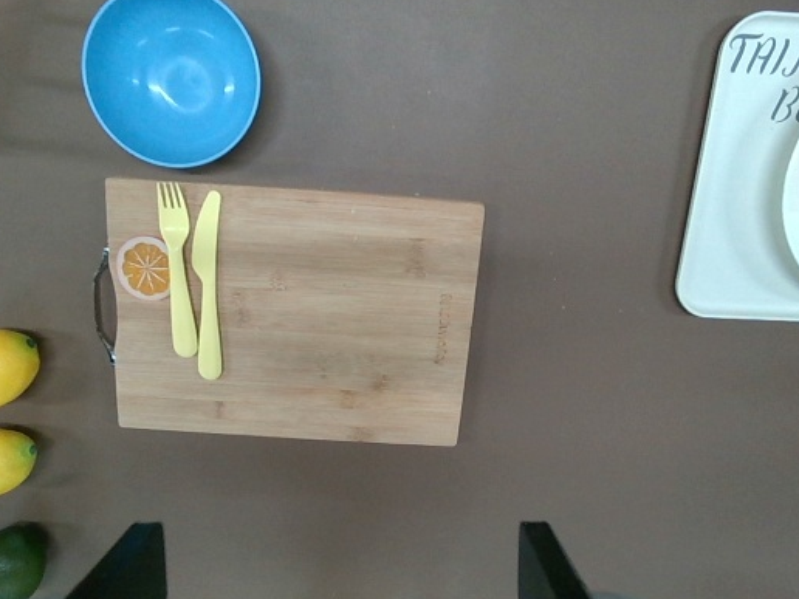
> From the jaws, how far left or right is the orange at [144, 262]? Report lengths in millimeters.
left: 198
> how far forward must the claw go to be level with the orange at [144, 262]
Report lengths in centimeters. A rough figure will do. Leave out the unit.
37
